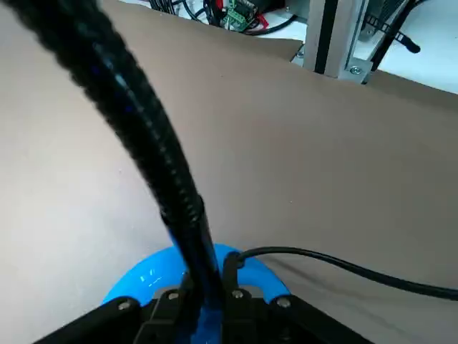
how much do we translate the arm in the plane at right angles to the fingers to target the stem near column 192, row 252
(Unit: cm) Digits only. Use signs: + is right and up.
[-0.3, 3.7]
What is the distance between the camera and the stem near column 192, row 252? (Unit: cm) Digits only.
8.8
